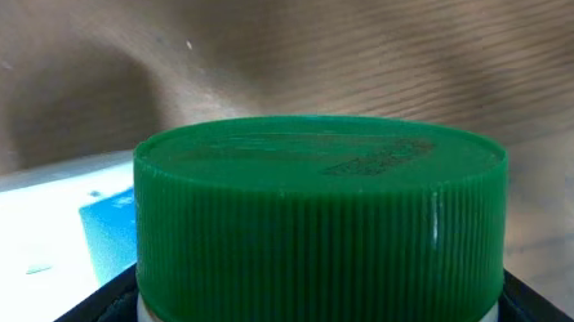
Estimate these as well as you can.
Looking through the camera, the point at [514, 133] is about 24 cm away.
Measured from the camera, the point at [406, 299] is 6 cm away.
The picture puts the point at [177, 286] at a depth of 7 cm.
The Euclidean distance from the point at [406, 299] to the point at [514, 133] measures 21 cm.
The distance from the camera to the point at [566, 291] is 26 cm.
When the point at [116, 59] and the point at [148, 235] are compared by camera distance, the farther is the point at [116, 59].
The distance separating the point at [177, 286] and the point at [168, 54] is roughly 17 cm.
